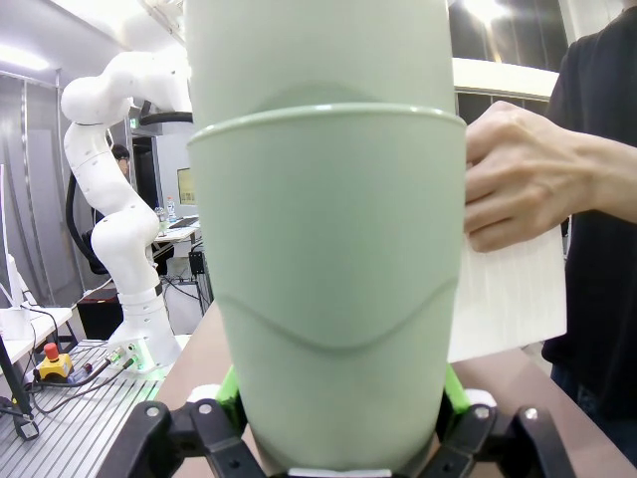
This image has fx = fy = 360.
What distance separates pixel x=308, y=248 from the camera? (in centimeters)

Depth: 6.7 cm.

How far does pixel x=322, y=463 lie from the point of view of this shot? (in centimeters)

Roughly 8.6 cm.

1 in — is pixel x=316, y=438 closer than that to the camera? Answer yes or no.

no

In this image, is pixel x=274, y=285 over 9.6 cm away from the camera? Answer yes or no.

no

